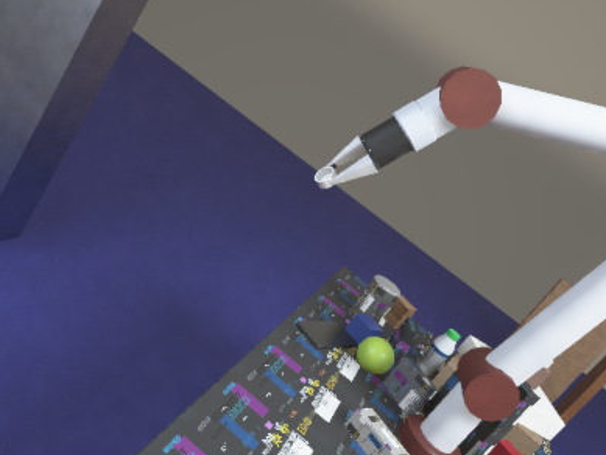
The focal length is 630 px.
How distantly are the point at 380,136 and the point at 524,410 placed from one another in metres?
0.600

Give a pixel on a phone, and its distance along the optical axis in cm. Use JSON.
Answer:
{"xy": [326, 334], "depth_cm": 129.1}

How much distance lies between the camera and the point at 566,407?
2570 millimetres

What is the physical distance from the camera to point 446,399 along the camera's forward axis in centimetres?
111.1

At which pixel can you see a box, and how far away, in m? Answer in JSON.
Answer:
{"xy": [408, 387], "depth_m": 1.231}

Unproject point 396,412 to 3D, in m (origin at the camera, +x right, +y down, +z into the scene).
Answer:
(0.178, 0.353, 1.208)

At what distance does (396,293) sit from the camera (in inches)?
56.76

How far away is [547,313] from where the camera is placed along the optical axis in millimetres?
1042

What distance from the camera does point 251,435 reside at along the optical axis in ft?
2.894

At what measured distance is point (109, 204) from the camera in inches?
109.94

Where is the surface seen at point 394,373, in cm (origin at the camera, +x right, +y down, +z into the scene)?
(18.2, 29.0, 125.9)

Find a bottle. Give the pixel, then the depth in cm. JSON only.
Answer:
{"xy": [438, 352], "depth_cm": 143.3}

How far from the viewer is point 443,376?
4.593 feet

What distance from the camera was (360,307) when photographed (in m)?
1.457
